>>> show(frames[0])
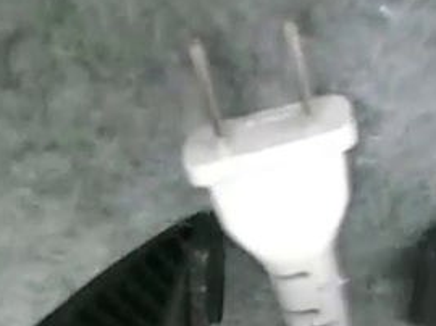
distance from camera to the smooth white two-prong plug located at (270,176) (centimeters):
11.1
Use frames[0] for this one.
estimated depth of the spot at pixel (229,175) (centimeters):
11.2
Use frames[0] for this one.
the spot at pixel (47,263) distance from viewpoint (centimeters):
12.8
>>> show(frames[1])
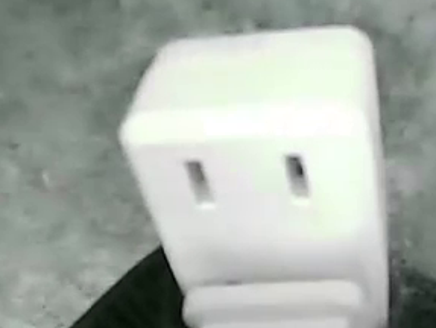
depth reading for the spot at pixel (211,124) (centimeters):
9.1
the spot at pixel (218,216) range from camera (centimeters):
9.9
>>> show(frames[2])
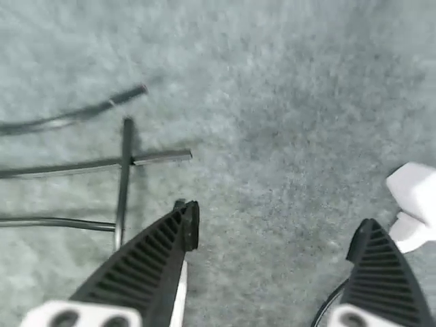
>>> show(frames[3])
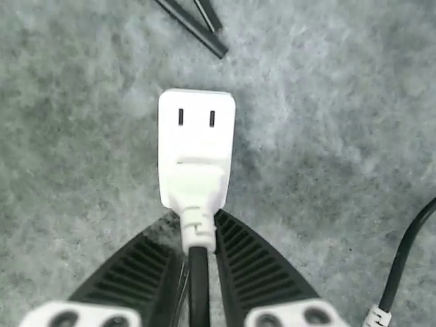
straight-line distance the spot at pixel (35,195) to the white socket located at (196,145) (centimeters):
8.2
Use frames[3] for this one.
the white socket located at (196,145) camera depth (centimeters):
11.9
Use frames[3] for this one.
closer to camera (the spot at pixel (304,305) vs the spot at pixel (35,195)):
spot at pixel (304,305)
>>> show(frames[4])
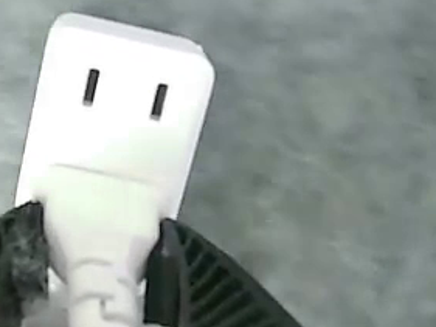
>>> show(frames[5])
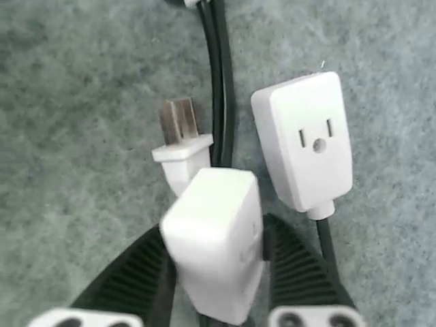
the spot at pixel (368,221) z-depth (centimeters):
15.0
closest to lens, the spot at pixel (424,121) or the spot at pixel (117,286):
spot at pixel (117,286)
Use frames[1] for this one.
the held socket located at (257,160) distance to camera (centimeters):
9.3
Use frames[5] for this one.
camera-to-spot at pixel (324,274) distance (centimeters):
9.2
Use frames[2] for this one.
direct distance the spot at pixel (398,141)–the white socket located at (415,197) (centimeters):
3.8
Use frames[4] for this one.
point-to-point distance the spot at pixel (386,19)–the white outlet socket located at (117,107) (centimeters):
5.8
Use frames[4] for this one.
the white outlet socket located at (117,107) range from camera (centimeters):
12.1
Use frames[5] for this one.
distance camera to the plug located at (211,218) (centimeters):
9.7
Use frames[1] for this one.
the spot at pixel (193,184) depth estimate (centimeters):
9.7
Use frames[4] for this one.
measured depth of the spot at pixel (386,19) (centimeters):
14.2
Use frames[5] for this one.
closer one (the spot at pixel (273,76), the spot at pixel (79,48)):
spot at pixel (79,48)
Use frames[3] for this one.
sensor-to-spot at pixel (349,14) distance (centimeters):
13.3
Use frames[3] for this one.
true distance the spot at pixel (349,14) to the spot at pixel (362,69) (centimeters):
2.4
